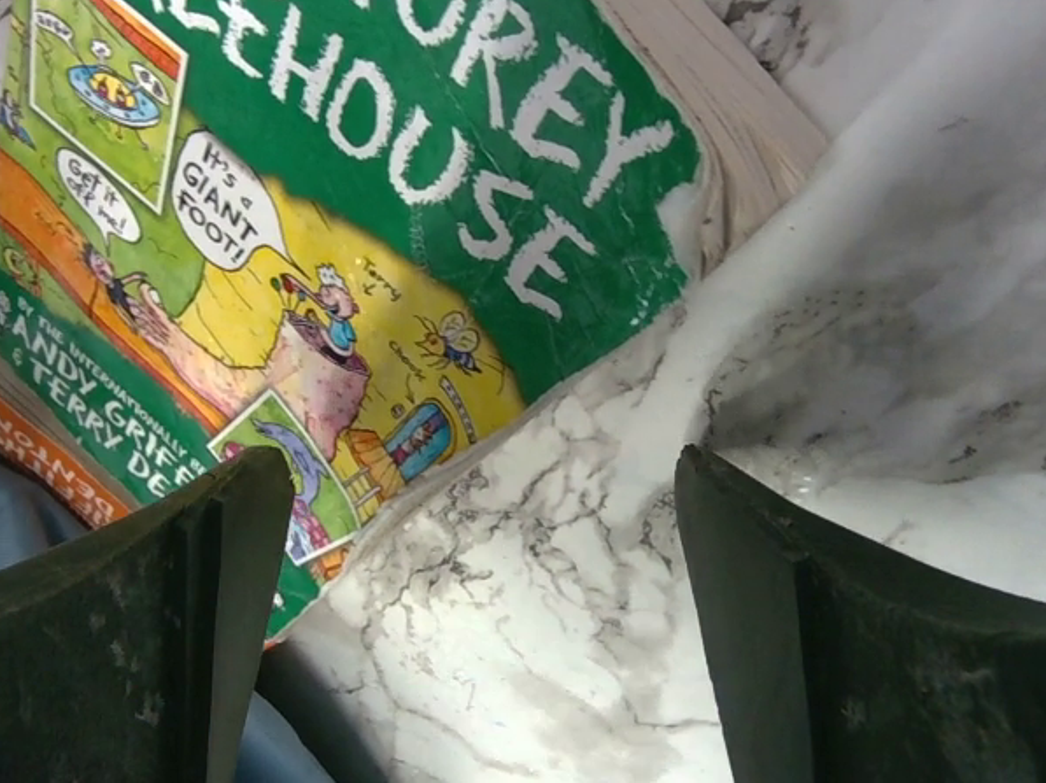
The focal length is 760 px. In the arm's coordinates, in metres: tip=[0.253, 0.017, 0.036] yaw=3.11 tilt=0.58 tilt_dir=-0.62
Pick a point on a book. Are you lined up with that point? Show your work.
Book: at (381, 162)
Going straight down, the gripper lands at: (480, 463)
Gap right in the picture ≈ -0.014 m
Gap up in the picture ≈ 0.059 m
Picture right, in the arm's axes = (cos(yaw), sin(yaw)) = (cos(3.11), sin(3.11)) = (-1.000, 0.032)
Picture up, in the arm's axes = (-sin(yaw), cos(yaw)) = (-0.032, -1.000)
Move = gap right · picture right + gap up · picture up = -0.014 · (-1.000, 0.032) + 0.059 · (-0.032, -1.000) = (0.012, -0.059) m
Target = tip + move = (0.253, 0.017) + (0.012, -0.059) = (0.265, -0.042) m
Distance to move = √(0.012² + (-0.059)²) = 0.060 m
Lined up (within 0.02 m)? 0.060 ≥ 0.02, so no
